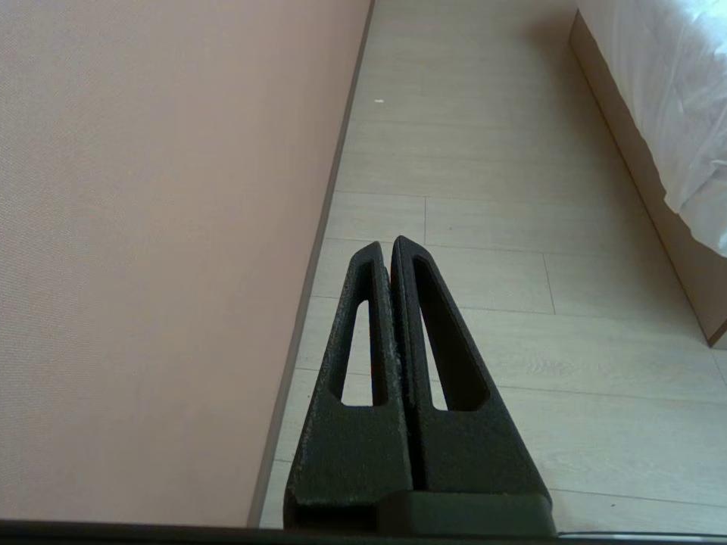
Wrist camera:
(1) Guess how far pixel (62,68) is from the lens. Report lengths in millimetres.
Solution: 289 mm
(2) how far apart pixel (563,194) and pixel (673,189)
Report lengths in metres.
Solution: 0.511 m
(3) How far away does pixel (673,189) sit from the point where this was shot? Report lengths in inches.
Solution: 34.7 in
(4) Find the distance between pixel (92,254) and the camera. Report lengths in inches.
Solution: 13.1 in
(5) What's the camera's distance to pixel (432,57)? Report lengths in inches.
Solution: 76.8 in
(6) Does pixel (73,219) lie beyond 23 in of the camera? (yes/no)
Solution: no
